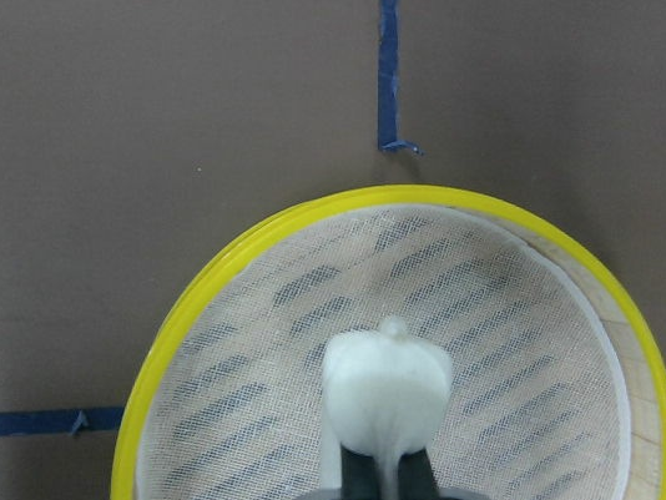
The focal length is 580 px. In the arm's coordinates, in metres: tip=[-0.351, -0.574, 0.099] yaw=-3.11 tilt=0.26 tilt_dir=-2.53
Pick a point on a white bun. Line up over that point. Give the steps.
White bun: pixel (383, 385)
Spot straight below the gripper: (322, 403)
Offset right in the picture ≈ 0.002 m
Offset up in the picture ≈ 0.022 m
Picture right, in the arm's axes = (cos(yaw), sin(yaw)) = (cos(-3.11), sin(-3.11)) = (-1.000, -0.032)
Picture up, in the arm's axes = (-sin(yaw), cos(yaw)) = (0.032, -1.000)
Move = offset right · picture right + offset up · picture up = 0.002 · (-1.000, -0.032) + 0.022 · (0.032, -1.000) = (-0.001, -0.022) m
Target = tip + move = (-0.351, -0.574) + (-0.001, -0.022) = (-0.352, -0.596) m
Distance to move = √((-0.001)² + (-0.022)²) = 0.022 m
Already lined up (within 0.02 m)? 0.022 ≥ 0.02, so no
